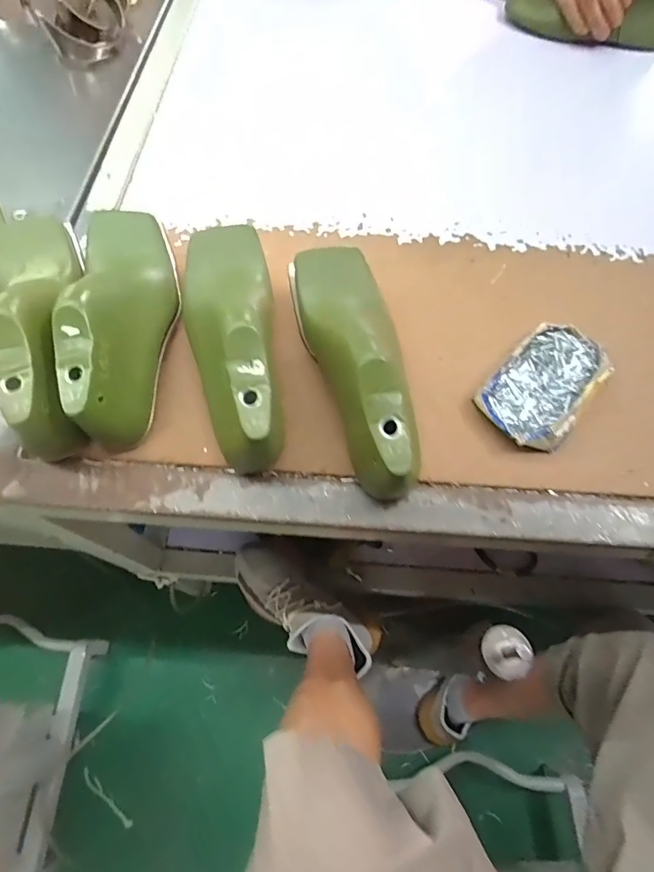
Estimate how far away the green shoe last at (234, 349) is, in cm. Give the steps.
Endpoints: (221, 227), (242, 475)
Actual size ≈ 20.9 cm
Size in pixels = √((242 - 221)² + (475 - 227)²) = 249 px
Focal length ≈ 460 px
Depth = focal length × actual size / size in pixels = 460 × 20.9 / 249 = 38.6 cm
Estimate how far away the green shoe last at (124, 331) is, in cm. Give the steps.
Endpoints: (147, 213), (90, 439)
Actual size ≈ 20.1 cm
Size in pixels = √((147 - 90)² + (439 - 213)²) = 233 px
Depth = focal length × actual size / size in pixels = 460 × 20.1 / 233 = 39.7 cm
